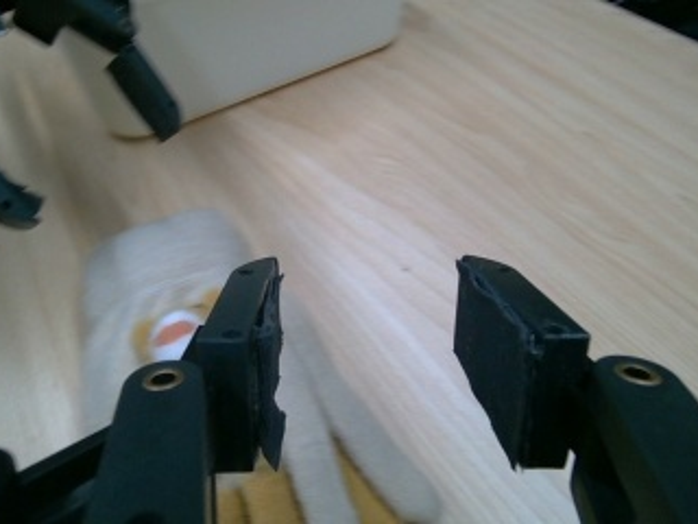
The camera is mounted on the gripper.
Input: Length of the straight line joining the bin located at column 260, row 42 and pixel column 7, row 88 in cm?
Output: 20.9 cm.
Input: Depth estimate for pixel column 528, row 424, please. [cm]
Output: 7.5 cm.
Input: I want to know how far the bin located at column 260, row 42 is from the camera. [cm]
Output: 32.6 cm.
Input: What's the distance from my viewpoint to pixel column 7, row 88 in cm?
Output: 35.6 cm.
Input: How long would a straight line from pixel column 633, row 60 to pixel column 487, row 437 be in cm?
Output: 36.0 cm.
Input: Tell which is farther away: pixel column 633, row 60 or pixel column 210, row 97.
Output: Pixel column 633, row 60.
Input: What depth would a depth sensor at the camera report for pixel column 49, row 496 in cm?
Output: 5.9 cm.
